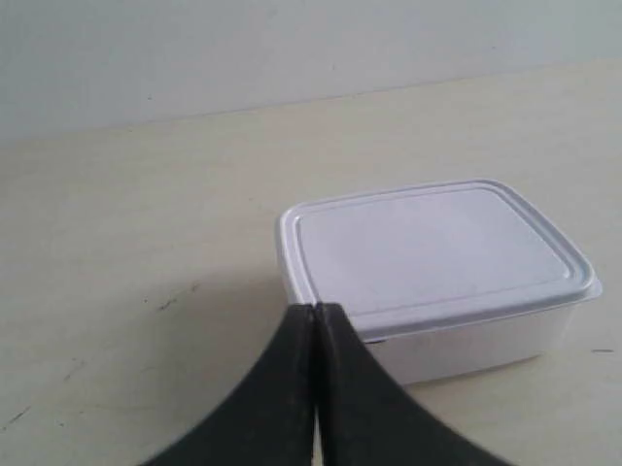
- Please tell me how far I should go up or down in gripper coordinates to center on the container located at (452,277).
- Move 2.6 in down.
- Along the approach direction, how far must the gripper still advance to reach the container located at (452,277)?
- It's 6.2 in.
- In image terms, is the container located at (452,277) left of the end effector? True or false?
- False
